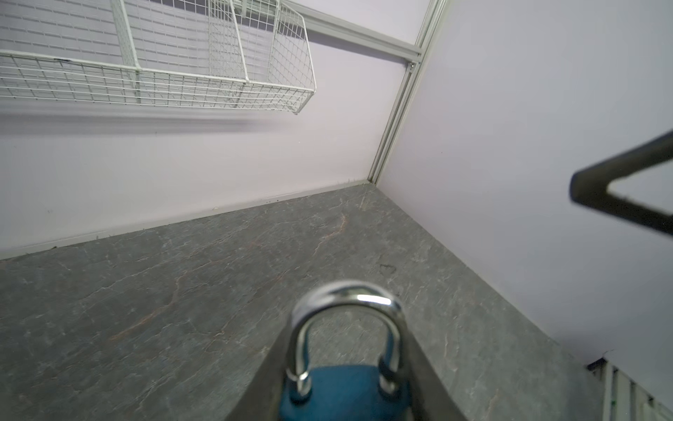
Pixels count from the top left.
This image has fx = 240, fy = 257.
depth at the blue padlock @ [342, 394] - 7.0 centimetres
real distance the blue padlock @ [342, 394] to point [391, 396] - 1.5 centimetres
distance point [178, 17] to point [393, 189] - 67.5 centimetres
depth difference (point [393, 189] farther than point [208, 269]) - 40.3 centimetres
